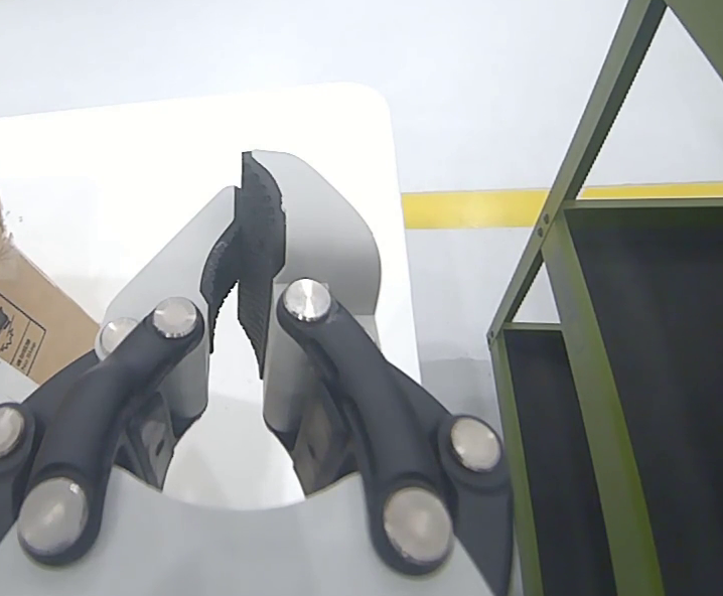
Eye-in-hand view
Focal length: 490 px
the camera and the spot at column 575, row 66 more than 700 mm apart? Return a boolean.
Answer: true
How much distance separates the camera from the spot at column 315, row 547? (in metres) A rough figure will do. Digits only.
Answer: 0.06
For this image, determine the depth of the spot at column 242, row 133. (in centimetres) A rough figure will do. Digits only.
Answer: 44
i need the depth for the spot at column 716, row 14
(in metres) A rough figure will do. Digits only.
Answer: 0.29
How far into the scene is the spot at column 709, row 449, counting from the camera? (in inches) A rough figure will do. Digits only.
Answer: 20
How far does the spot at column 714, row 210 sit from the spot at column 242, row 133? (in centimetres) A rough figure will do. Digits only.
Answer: 51
